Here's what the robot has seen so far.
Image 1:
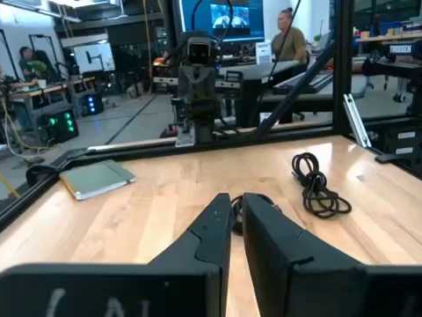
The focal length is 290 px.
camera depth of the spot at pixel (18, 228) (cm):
48.6
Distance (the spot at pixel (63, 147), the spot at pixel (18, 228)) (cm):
414.9
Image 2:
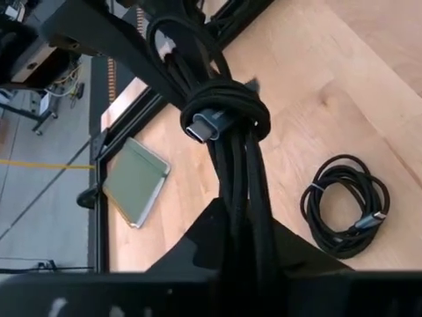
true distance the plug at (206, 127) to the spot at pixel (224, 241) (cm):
4.8
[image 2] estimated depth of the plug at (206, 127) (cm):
10.4
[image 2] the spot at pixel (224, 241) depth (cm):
6.8
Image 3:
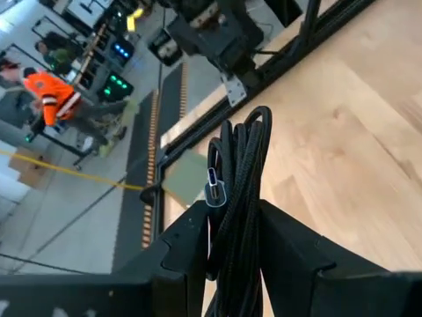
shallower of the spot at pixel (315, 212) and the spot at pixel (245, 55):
spot at pixel (315, 212)
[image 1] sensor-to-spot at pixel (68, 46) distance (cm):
526.6
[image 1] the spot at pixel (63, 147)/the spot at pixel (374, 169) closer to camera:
spot at pixel (374, 169)
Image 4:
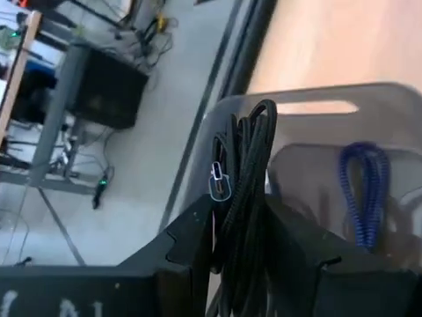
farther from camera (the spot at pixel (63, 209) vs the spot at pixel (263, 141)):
spot at pixel (63, 209)
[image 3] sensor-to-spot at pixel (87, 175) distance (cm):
396.4
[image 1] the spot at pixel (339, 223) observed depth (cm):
39.7
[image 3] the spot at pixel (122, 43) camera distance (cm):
592.5
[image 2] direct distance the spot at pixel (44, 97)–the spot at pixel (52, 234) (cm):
236.9
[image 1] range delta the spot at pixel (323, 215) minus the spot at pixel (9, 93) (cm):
-354.6
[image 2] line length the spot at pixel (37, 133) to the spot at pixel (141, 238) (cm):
477.1
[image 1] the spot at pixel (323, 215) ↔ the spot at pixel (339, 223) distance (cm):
2.7
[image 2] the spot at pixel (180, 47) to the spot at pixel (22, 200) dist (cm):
455.4
